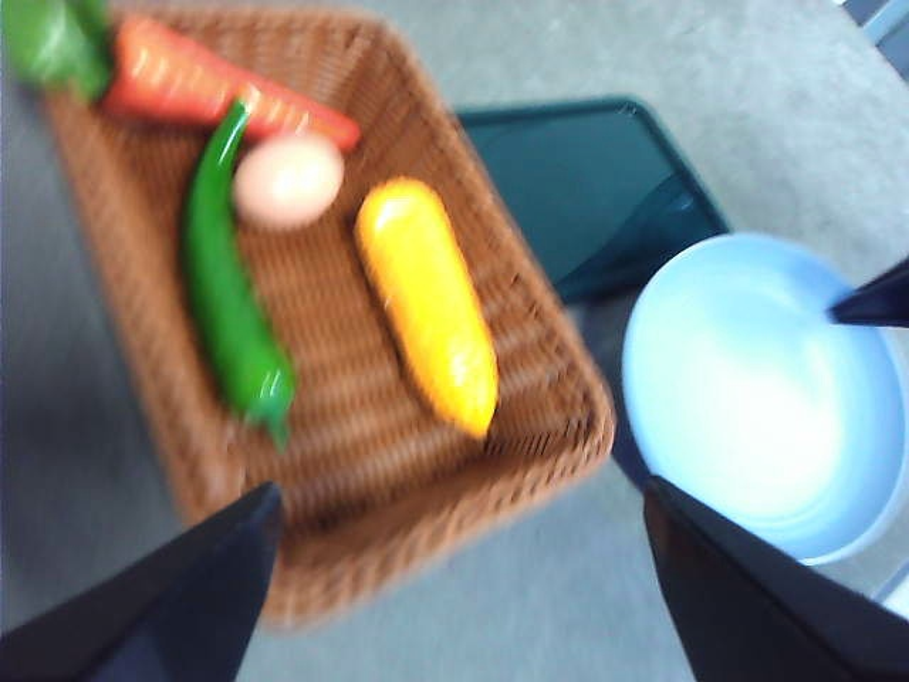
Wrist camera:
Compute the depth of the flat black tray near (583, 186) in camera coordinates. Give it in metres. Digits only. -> 0.491
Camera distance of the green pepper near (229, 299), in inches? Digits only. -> 11.4
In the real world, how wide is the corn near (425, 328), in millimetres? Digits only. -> 48
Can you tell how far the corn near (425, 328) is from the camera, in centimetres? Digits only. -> 31.7
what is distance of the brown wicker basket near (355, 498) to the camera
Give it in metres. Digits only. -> 0.303
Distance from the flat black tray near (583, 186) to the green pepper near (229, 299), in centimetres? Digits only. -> 29.7
